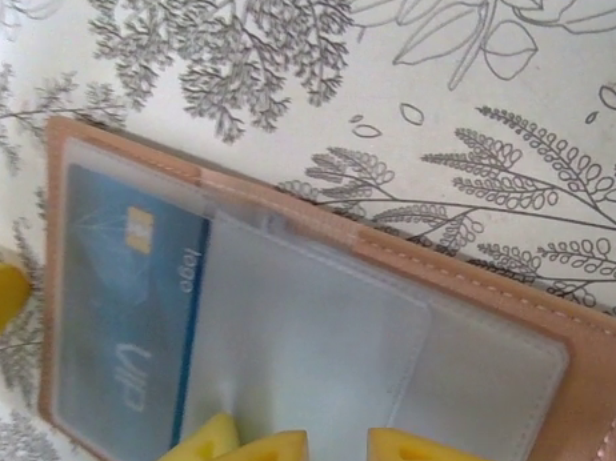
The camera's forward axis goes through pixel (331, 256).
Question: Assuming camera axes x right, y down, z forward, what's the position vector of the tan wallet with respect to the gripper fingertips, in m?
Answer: (0.048, -0.016, -0.003)

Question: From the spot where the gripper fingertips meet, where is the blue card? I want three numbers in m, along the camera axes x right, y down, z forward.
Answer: (-0.056, -0.038, 0.051)

